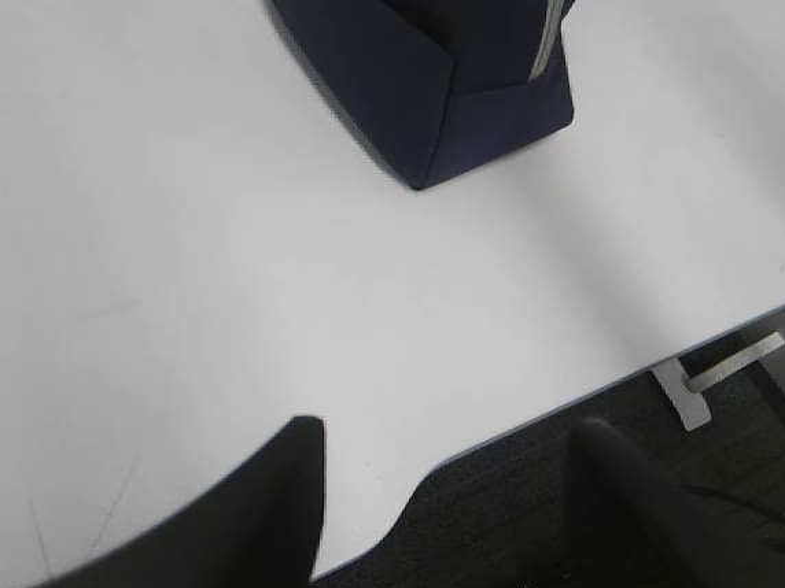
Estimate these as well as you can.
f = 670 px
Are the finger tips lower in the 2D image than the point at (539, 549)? No.
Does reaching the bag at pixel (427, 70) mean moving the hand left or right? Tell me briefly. Left, judging by the image.
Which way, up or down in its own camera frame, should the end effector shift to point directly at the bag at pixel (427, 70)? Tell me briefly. Up from the camera's view.
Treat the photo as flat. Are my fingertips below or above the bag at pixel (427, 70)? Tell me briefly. The fingertips appear below the bag at pixel (427, 70) in the photo.
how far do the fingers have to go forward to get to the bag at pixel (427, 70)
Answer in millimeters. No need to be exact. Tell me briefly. Estimated 305 millimeters.
